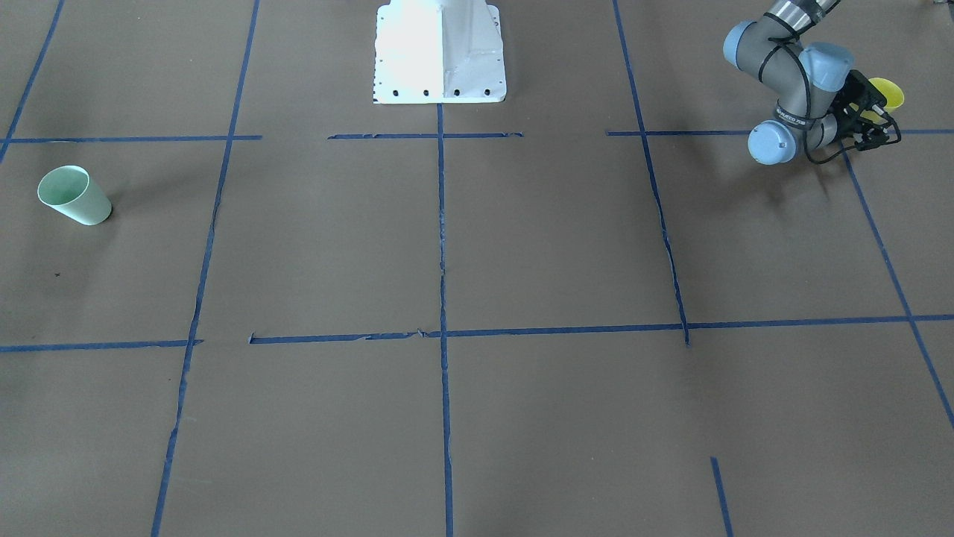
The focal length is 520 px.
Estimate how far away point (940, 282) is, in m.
0.92
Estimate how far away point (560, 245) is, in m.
0.91
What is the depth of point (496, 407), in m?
0.79
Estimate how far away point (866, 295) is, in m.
0.90
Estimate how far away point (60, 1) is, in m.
1.08
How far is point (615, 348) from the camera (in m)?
0.84
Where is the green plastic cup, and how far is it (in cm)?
(70, 189), 86.9 cm
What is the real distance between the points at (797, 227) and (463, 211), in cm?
61.7
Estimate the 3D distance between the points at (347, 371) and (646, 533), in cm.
49.5
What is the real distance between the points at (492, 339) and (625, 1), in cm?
86.0
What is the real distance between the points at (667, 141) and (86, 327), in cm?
106.6
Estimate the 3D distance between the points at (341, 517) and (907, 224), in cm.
110.9
